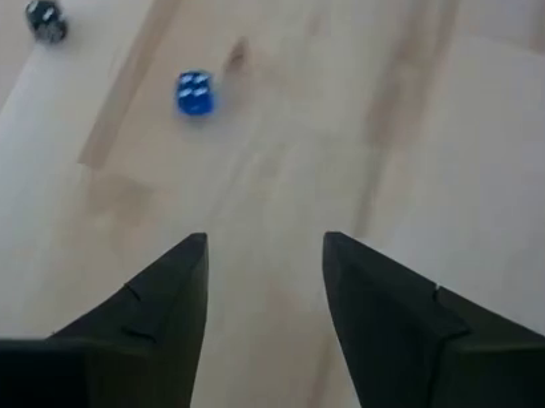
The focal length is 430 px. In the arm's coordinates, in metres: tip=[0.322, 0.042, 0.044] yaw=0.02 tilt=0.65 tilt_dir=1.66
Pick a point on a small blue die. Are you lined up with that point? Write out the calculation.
Small blue die: pixel (193, 95)
Spot straight below the gripper: (263, 267)
Offset right in the image ≈ -0.027 m
Offset up in the image ≈ 0.067 m
Image right, in the arm's axes = (cos(yaw), sin(yaw)) = (cos(0.02), sin(0.02)) = (1.000, 0.020)
Image up, in the arm's axes = (-sin(yaw), cos(yaw)) = (-0.020, 1.000)
Move = offset right × image right + offset up × image up = -0.027 × (1.000, 0.020) + 0.067 × (-0.020, 1.000) = (-0.028, 0.066) m
Goal = tip + move = (0.322, 0.042) + (-0.028, 0.066) = (0.294, 0.108) m
Distance to move = √((-0.028)² + 0.066²) = 0.072 m
Lined up (within 0.02 m)? 0.072 ≥ 0.02, so no
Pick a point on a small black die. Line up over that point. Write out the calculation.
Small black die: pixel (45, 17)
Spot straight below the gripper: (263, 267)
Offset right in the image ≈ -0.092 m
Offset up in the image ≈ 0.106 m
Image right, in the arm's axes = (cos(yaw), sin(yaw)) = (cos(0.02), sin(0.02)) = (1.000, 0.020)
Image up, in the arm's axes = (-sin(yaw), cos(yaw)) = (-0.020, 1.000)
Move = offset right × image right + offset up × image up = -0.092 × (1.000, 0.020) + 0.106 × (-0.020, 1.000) = (-0.094, 0.104) m
Goal = tip + move = (0.322, 0.042) + (-0.094, 0.104) = (0.228, 0.146) m
Distance to move = √((-0.094)² + 0.104²) = 0.140 m
Lined up to begin with (within 0.02 m)? 0.140 ≥ 0.02, so no
